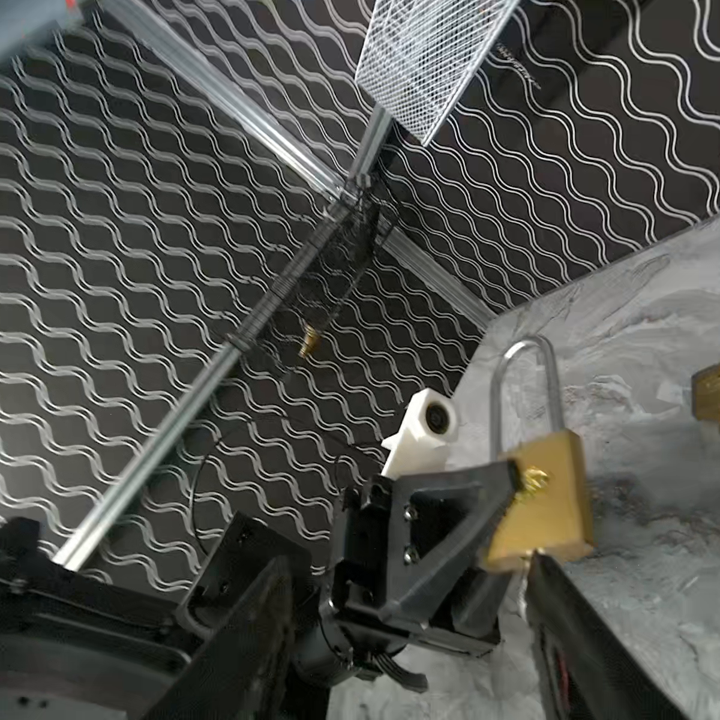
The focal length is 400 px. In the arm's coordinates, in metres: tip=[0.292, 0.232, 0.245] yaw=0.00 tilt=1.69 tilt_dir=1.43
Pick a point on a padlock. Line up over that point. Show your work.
Padlock: pixel (544, 523)
Spot straight below the gripper: below the picture
Gap right in the picture ≈ 0.011 m
Gap up in the picture ≈ 0.057 m
Picture right, in the arm's axes = (cos(yaw), sin(yaw)) = (cos(0.00), sin(0.00)) = (1.000, 0.000)
Picture up, in the arm's axes = (-sin(yaw), cos(yaw)) = (0.000, 1.000)
Move = gap right · picture right + gap up · picture up = 0.011 · (1.000, 0.000) + 0.057 · (0.000, 1.000) = (0.011, 0.057) m
Target = tip + move = (0.292, 0.232) + (0.011, 0.057) = (0.303, 0.289) m
Distance to move = √(0.011² + 0.057²) = 0.058 m
Lined up before moving (within 0.02 m)? 0.058 ≥ 0.02, so no
